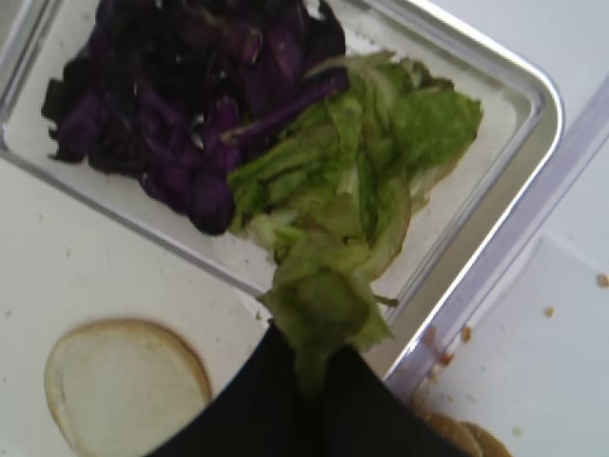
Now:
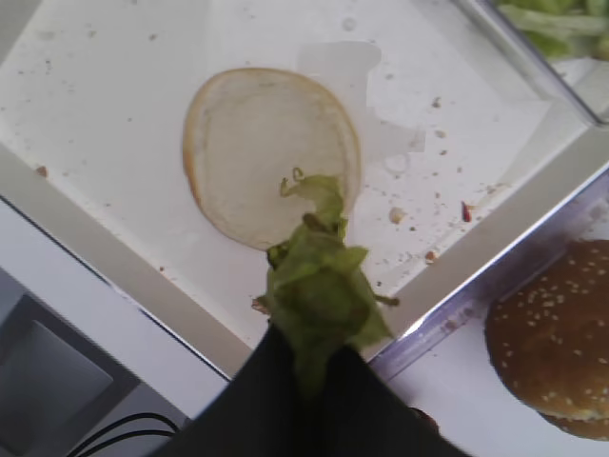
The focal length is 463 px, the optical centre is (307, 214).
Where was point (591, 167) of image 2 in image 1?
[393, 351]
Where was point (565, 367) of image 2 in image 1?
out of view
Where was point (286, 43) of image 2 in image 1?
[116, 296]
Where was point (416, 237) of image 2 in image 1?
hidden
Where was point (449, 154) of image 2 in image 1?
hidden
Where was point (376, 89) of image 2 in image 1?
[202, 316]
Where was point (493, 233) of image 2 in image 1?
hidden
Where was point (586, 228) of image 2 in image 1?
[423, 391]
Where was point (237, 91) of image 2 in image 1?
[78, 351]
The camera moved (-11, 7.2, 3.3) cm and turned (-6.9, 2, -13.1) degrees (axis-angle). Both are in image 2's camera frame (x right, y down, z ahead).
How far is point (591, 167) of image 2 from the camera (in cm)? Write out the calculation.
Same point in image 1: (393, 351)
Lens distortion: small
With the camera's turn undone = (393, 351) rotated by (6.9, -2, 13.1) degrees = (348, 306)
Disparity in x = 348 - 591 = -243 px
Pixels from centre = 348 - 307 = 41 px
Depth = (focal length * move right - pixels from centre * move ahead) / disparity = (463 * (-11) - 41 * 3.3) / (-243) = (-5093 - 135.3) / (-243) = -5228.3 / (-243) = 21.5 cm
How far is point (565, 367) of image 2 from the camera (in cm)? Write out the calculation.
Same point in image 1: out of view, so can't triangulate
Depth ~ 18.8 cm
